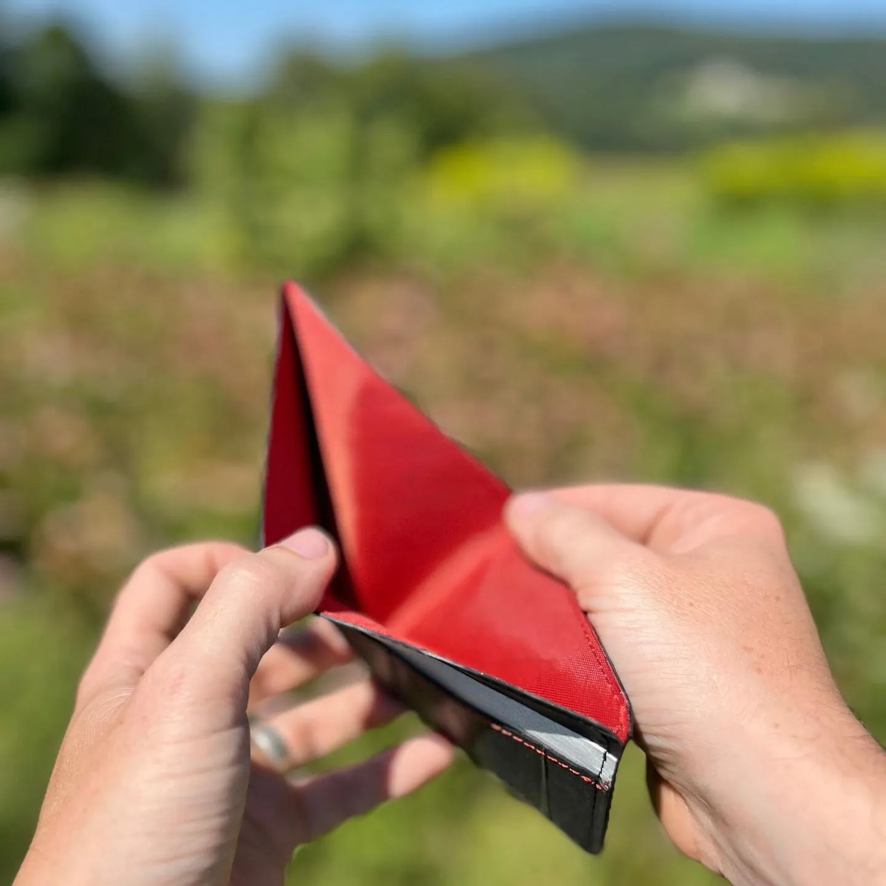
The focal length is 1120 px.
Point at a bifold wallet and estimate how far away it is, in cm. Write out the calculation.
Pixel: (440, 580)
Opposite edges: (281, 306), (604, 833)
Apparent span = sqrt((604 - 281)**2 + (833 - 306)**2) = 618 px
True span ~ 17.0 cm
Distance = focal length * true span / apparent span = 1120 * 17.0 / 618 = 30.8 cm
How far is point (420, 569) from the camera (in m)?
0.32
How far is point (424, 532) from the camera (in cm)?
31.6
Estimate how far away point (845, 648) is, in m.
0.47
